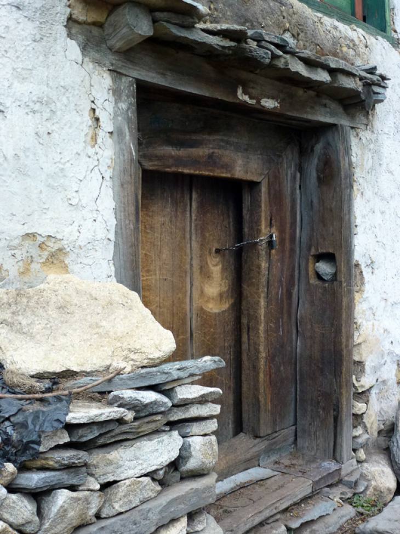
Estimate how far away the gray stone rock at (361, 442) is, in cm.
340.2
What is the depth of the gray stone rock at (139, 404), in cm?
171.6
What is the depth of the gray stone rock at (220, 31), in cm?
222.5
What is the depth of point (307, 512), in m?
2.96
